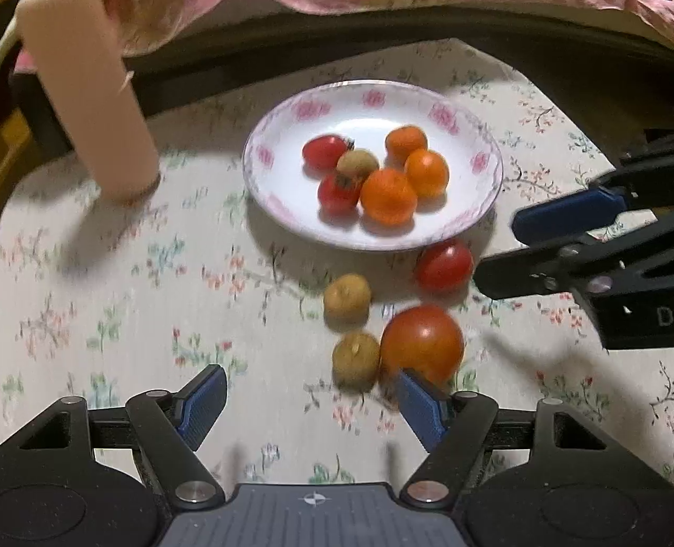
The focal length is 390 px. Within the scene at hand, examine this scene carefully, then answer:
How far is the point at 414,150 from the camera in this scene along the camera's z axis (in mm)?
268

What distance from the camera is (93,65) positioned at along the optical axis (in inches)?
7.46

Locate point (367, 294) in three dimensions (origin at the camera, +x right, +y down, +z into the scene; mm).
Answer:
(17, 11, 216)

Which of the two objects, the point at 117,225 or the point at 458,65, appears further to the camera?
the point at 458,65

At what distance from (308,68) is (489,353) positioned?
28.8cm

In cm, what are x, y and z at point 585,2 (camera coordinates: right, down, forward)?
(30.2, -32.3, 31.3)

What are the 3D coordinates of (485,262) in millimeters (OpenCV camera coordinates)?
(56, -4, 142)

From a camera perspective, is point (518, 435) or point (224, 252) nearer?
point (518, 435)

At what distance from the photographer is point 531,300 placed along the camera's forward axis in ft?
0.749

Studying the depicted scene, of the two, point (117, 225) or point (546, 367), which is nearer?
point (546, 367)

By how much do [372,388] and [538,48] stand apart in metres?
0.435

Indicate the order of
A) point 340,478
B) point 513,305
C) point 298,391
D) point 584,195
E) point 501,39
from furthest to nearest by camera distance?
1. point 501,39
2. point 513,305
3. point 298,391
4. point 340,478
5. point 584,195

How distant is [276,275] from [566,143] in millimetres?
292

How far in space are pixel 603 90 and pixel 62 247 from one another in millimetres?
700

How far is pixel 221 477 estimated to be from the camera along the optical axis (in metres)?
0.175

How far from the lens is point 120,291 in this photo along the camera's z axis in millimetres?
237

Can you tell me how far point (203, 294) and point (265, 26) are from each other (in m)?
0.252

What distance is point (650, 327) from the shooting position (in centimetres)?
7.2

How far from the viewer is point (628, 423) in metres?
0.178

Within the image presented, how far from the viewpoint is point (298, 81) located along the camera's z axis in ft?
1.101

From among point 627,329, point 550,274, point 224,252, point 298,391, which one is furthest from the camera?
point 224,252

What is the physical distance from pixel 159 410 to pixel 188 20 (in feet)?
0.962

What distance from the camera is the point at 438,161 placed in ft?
0.826
